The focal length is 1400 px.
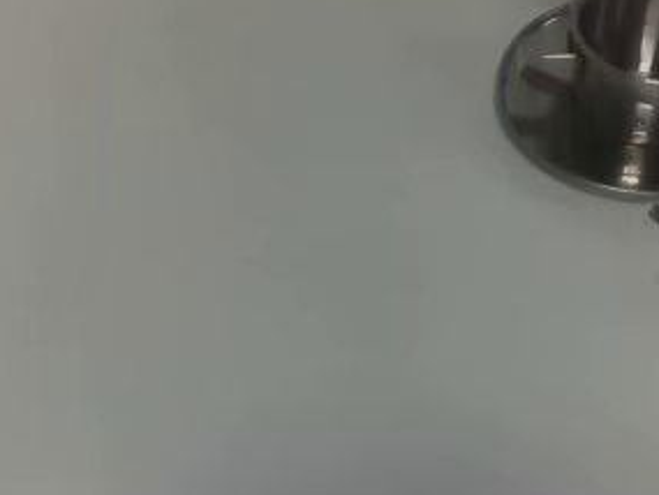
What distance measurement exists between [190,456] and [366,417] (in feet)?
0.17

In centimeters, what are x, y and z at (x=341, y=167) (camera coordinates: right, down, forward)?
(0.4, -2.7, 46.9)

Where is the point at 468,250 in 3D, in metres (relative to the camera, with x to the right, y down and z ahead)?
(0.044, 0.001, 0.446)

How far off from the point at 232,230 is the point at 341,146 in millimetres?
51

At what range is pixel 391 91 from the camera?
491 millimetres

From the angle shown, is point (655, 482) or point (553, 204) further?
point (553, 204)

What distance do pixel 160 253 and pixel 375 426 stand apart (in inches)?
3.65

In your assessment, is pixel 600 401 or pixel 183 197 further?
pixel 183 197

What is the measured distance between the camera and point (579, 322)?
1.407ft

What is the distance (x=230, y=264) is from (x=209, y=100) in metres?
0.07

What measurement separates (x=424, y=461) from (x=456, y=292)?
0.203 feet

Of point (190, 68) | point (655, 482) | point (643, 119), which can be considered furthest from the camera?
point (190, 68)

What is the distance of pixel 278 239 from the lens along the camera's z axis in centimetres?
44.9

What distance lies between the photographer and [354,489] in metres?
0.39

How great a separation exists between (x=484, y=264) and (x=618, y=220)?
4.8 centimetres

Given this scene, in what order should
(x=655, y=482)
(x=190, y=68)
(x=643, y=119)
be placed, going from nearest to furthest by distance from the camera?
(x=655, y=482) → (x=643, y=119) → (x=190, y=68)

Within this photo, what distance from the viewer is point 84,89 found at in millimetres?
489

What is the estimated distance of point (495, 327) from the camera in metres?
0.43

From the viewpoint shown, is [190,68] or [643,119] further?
[190,68]

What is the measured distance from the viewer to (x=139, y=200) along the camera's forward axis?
0.46 metres

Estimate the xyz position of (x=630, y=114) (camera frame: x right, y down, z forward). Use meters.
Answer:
(0.096, -0.042, 0.453)

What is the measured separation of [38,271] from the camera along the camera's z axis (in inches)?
17.32

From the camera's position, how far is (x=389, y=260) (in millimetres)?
444
